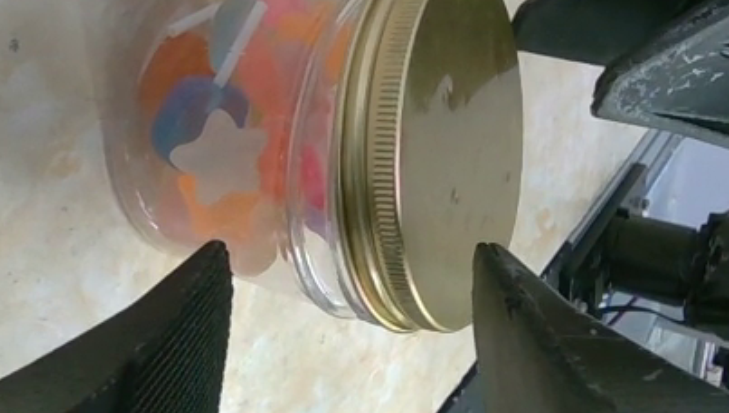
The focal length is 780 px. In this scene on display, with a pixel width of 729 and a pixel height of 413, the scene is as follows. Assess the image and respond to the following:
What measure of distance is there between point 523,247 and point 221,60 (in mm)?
327

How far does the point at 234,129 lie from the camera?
0.161 metres

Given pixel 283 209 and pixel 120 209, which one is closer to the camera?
pixel 283 209

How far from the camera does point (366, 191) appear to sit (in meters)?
0.146

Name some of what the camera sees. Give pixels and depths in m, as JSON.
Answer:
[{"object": "candies", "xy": [208, 144], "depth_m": 0.166}, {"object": "gold-lidded jar", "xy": [297, 182], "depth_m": 0.153}]

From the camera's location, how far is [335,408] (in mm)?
306

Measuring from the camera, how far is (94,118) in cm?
17.2

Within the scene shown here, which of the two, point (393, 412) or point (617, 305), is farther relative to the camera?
point (617, 305)

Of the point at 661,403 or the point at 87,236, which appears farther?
the point at 87,236

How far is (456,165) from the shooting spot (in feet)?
0.549

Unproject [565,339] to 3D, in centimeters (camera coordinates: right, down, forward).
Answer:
(2.5, 1.6, 9.8)

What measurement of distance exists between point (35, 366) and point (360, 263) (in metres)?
0.073

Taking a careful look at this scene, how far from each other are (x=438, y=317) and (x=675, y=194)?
0.794m

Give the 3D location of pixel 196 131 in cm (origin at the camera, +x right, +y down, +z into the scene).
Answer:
(-3.6, -1.6, 16.8)

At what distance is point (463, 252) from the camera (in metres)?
0.176

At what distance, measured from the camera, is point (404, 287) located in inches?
6.03

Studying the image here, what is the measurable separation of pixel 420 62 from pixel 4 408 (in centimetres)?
9.9

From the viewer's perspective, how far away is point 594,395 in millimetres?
80
